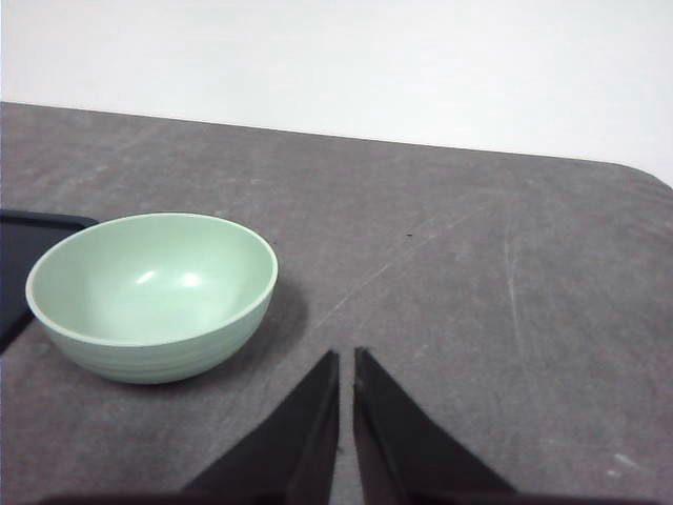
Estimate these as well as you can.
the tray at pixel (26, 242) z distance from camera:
38.7cm
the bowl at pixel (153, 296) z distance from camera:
34.8cm
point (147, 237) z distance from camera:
34.0cm
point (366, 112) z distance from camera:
69.3cm
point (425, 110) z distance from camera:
69.1cm
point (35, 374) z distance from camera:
27.6cm
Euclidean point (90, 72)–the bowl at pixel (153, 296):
48.2cm
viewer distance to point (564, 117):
69.1cm
